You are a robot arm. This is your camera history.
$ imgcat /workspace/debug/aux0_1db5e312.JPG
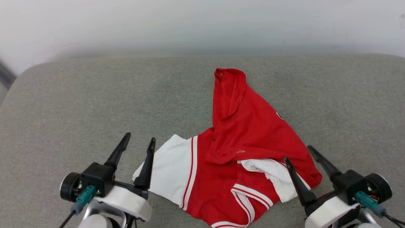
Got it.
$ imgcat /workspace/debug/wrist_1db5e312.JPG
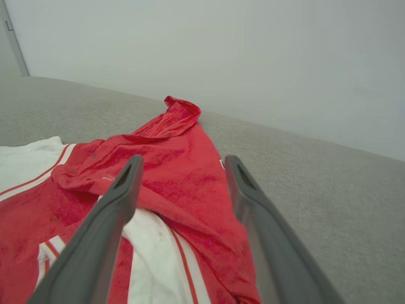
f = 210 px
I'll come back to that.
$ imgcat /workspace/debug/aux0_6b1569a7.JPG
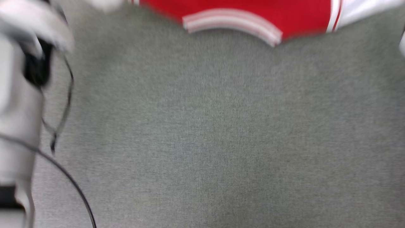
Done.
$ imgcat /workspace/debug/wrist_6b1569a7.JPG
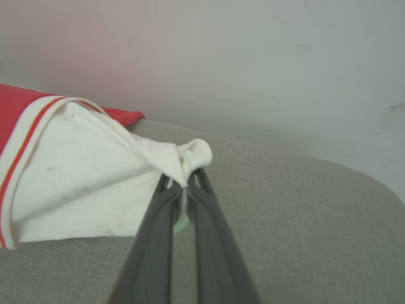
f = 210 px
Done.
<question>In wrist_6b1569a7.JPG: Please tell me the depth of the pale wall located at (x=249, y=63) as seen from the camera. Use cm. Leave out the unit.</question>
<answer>34.2</answer>
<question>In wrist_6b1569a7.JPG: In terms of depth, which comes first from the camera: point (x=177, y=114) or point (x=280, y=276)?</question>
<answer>point (x=280, y=276)</answer>
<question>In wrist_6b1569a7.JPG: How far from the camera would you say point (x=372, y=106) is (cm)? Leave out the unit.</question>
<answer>38.8</answer>
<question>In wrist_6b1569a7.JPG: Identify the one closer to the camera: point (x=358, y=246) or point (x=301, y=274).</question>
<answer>point (x=301, y=274)</answer>
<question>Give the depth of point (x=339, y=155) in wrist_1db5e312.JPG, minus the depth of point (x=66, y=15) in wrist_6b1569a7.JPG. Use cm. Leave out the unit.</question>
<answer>8.8</answer>
